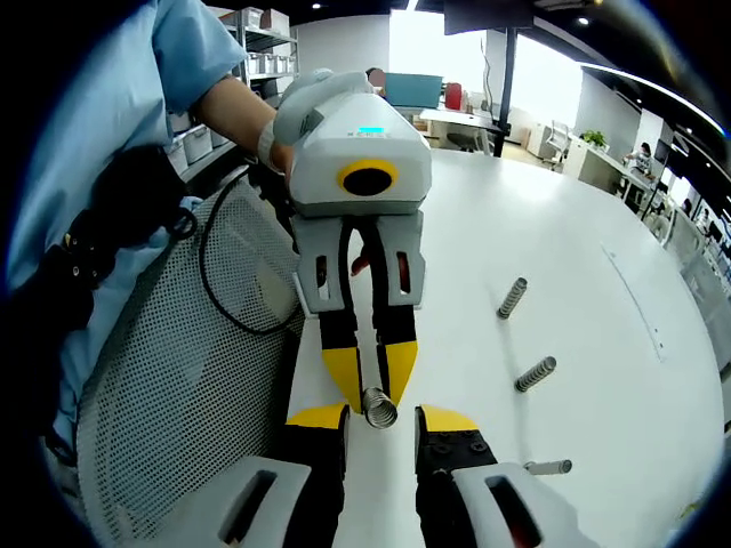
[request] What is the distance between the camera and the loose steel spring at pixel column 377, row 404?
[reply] 134 mm
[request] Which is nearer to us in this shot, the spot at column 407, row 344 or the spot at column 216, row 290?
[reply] the spot at column 407, row 344
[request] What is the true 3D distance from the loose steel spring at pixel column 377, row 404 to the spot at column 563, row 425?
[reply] 209 mm
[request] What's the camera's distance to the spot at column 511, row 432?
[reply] 172 mm
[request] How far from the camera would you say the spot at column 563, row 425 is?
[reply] 165 mm
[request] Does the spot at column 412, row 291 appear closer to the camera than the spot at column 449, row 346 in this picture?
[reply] yep
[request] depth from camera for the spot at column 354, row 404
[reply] 139 mm
